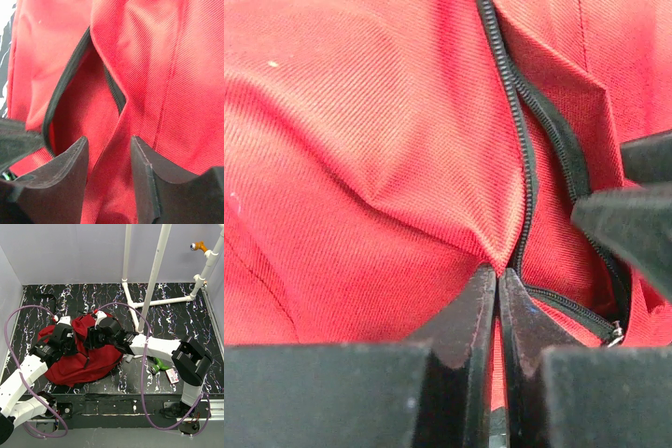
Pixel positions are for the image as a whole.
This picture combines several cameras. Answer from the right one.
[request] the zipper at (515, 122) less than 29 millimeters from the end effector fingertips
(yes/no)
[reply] no
